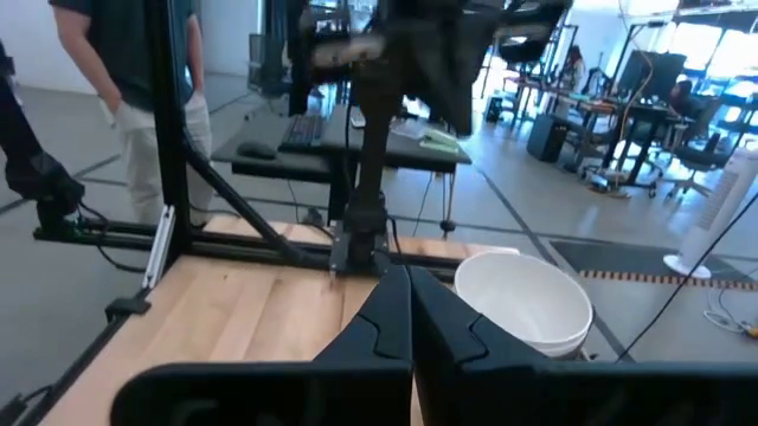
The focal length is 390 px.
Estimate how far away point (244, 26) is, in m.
4.67
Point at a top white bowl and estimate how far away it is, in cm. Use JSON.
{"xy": [524, 304], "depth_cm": 45.7}
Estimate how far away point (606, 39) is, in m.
4.58
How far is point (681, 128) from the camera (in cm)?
397.2
